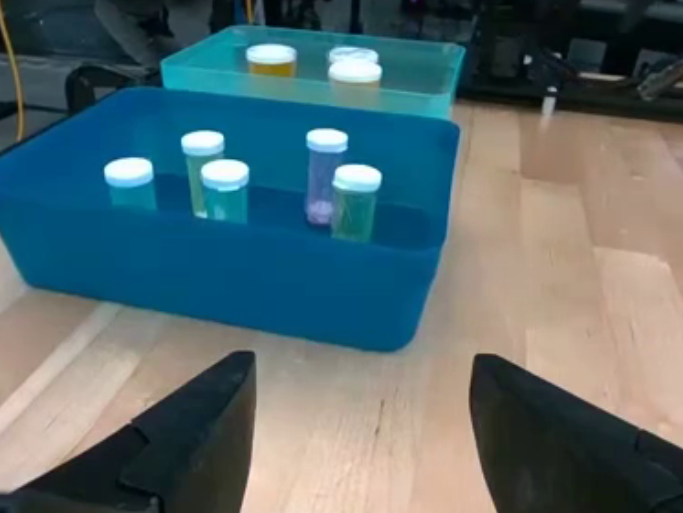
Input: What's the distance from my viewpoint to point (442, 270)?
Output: 39.0 centimetres
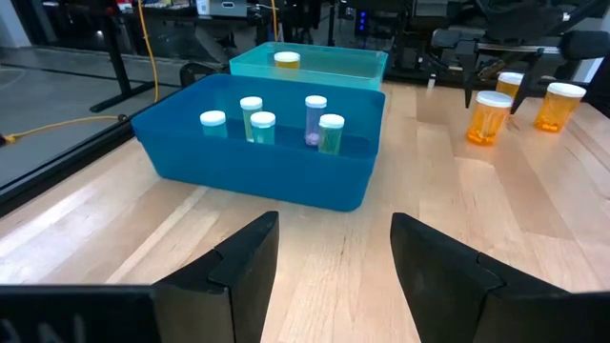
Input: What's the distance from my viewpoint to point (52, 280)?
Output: 23.8 centimetres
